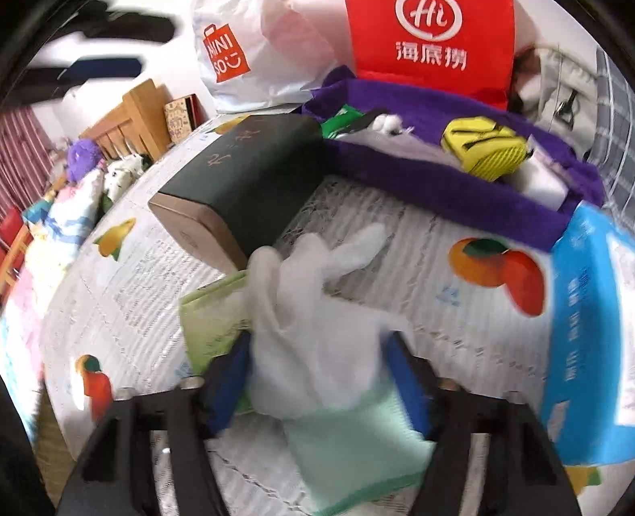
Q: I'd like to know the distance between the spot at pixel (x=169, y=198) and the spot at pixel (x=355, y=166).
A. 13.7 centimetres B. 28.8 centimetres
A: A. 13.7 centimetres
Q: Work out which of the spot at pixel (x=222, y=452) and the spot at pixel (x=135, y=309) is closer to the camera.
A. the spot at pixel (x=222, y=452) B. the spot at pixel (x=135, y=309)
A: A. the spot at pixel (x=222, y=452)
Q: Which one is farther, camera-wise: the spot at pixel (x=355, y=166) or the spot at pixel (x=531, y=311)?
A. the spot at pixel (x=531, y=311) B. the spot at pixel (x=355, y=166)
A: B. the spot at pixel (x=355, y=166)
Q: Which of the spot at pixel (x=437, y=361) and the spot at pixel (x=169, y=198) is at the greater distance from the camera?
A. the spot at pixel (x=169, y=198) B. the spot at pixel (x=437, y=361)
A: A. the spot at pixel (x=169, y=198)
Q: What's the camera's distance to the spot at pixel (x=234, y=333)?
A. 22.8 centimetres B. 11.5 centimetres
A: B. 11.5 centimetres
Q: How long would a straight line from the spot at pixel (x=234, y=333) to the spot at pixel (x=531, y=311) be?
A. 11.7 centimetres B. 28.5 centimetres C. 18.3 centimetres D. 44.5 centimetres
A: C. 18.3 centimetres
